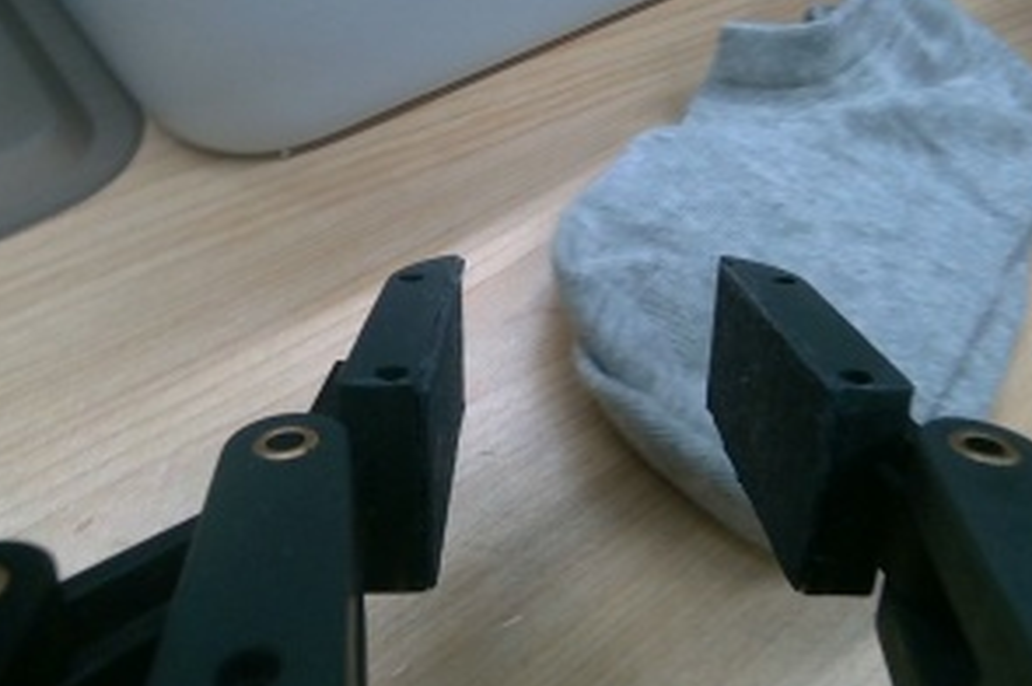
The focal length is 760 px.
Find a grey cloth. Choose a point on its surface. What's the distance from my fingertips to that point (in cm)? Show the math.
Where the fingertips would meet: at (582, 327), depth ≈ 11.4 cm
Grey cloth: at (855, 166), depth ≈ 16.7 cm
Ahead = object depth - fingertip depth = 16.7 - 11.4 = 5.3 cm
Right of the fingertips ≈ 6.5 cm
Down from the fingertips ≈ -3.2 cm
Distance = sqrt(ahead^2 + right^2 + down^2) = sqrt(5.3^2 + 6.5^2 + (-3.2)^2) = 9.0 cm
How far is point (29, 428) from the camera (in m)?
0.132
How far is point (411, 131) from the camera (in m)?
0.185
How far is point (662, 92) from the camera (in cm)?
20.3
